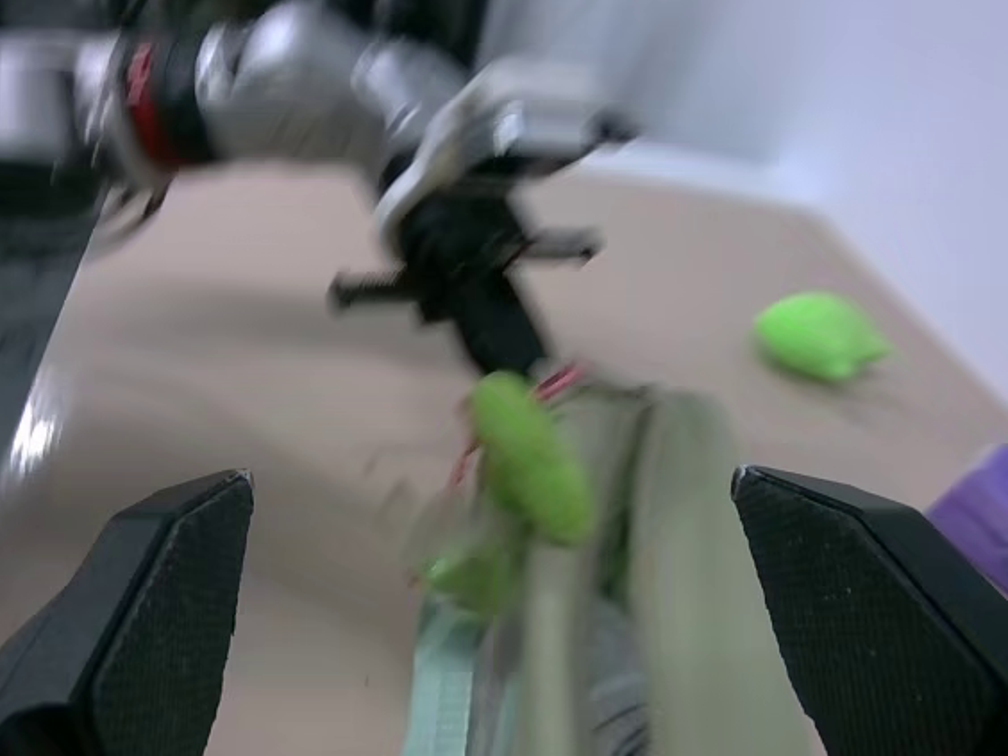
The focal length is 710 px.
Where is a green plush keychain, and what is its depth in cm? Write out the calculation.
Position in the image: (819, 335)
Opposite edges: (788, 297), (850, 377)
Size in pixels = sqrt((850 - 788)^2 + (377 - 297)^2) = 101 px
Physical size: about 7.9 cm
Distance = focal length * physical size / size in pixels = 710 * 7.9 / 101 = 55.5 cm
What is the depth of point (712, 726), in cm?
18.1
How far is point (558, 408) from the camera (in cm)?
23.9
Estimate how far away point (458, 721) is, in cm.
26.4
